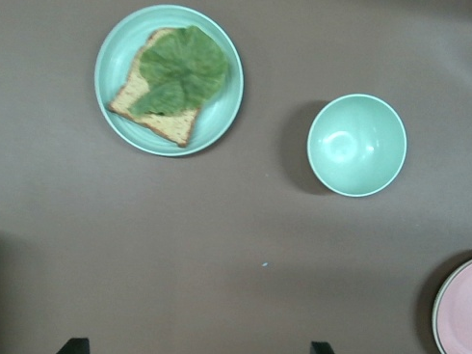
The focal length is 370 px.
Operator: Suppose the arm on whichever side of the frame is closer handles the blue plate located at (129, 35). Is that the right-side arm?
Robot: no
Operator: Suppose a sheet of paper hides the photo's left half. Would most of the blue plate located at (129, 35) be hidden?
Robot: yes
